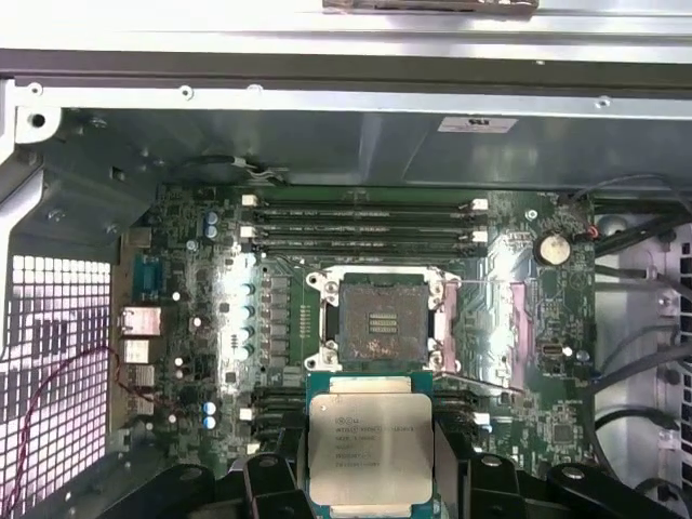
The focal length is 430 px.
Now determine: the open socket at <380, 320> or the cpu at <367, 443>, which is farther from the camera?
open socket

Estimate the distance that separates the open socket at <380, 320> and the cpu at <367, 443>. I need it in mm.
143

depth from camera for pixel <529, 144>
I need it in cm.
20.3

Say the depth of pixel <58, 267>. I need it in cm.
20.5

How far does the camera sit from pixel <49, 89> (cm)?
14.0

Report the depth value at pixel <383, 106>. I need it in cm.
14.2

